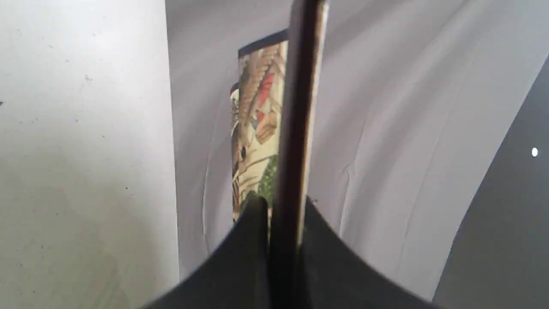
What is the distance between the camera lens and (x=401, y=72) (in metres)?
1.235

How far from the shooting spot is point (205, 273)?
0.241 ft

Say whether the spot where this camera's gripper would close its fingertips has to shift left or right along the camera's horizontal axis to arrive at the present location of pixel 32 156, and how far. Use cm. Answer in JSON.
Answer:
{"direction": "left", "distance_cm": 11.7}

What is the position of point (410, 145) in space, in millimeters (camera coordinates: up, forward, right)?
(-48, 1351, 490)

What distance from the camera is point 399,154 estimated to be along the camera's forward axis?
4.459ft

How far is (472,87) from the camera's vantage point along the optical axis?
1286 mm

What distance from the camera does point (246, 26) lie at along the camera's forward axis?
113.9 cm

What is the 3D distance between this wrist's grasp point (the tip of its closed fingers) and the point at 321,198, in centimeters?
132.0

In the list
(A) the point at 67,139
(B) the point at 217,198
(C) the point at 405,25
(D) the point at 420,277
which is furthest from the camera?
(D) the point at 420,277

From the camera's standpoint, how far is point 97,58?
9.66 inches

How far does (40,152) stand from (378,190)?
133.1 cm

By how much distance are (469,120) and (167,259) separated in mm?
1219

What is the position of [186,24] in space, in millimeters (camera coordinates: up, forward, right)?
(306, 1106, -237)

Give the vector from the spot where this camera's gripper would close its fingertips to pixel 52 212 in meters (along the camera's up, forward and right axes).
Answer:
(-0.014, 0.088, -0.119)

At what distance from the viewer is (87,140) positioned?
24.0 cm

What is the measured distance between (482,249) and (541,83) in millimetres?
775

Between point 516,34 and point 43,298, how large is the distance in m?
1.413

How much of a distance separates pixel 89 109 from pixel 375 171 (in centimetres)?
124.6

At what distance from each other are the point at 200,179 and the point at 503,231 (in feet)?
4.347

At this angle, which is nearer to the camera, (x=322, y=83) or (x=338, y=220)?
(x=322, y=83)

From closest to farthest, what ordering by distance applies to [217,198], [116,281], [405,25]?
[116,281], [405,25], [217,198]

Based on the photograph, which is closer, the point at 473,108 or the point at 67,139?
the point at 67,139

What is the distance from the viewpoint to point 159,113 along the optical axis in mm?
375

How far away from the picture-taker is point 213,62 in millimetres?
1181

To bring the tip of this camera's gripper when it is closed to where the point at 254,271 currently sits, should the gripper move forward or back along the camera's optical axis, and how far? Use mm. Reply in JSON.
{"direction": "back", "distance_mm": 47}

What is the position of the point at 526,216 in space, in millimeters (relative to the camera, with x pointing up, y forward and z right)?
(-362, 1674, 1106)

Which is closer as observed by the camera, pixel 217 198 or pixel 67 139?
pixel 67 139
